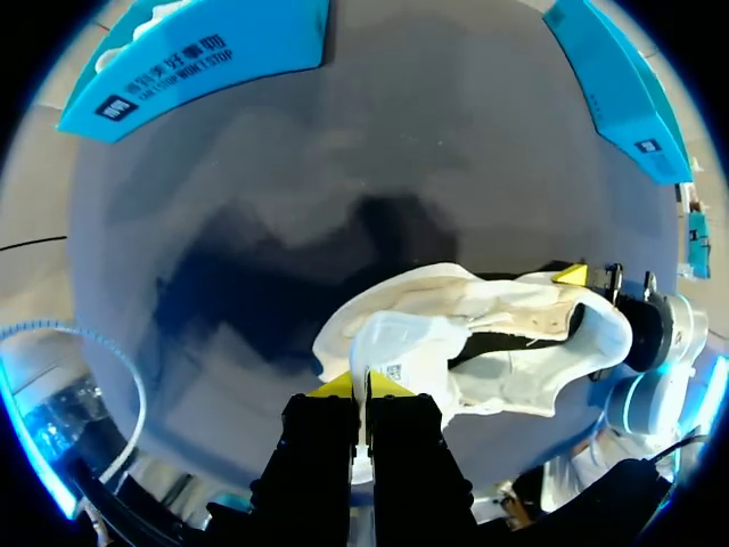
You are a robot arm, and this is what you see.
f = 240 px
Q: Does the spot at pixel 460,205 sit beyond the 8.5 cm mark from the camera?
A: Yes
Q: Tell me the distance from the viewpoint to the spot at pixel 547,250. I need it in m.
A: Along the camera's viewing axis, the spot at pixel 547,250 is 0.212 m out.
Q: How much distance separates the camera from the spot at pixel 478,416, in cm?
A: Seen from the camera, the spot at pixel 478,416 lies at a depth of 24.8 cm.
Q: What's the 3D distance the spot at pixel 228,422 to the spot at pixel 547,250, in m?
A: Measured point to point, the spot at pixel 228,422 and the spot at pixel 547,250 are 0.452 m apart.
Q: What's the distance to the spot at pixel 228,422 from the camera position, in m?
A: The spot at pixel 228,422 has a depth from the camera of 0.246 m.
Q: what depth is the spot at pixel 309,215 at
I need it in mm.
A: The z-distance from the camera to the spot at pixel 309,215 is 206 mm.
